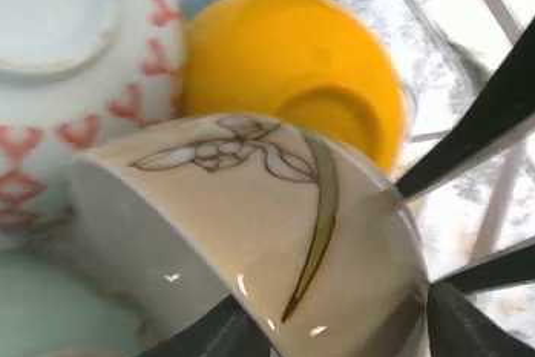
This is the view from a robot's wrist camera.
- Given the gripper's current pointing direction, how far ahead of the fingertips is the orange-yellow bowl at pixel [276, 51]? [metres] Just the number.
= 0.110
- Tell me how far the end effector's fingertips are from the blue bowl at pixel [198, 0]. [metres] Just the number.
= 0.183
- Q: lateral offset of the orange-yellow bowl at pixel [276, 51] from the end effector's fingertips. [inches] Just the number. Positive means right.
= -1.1
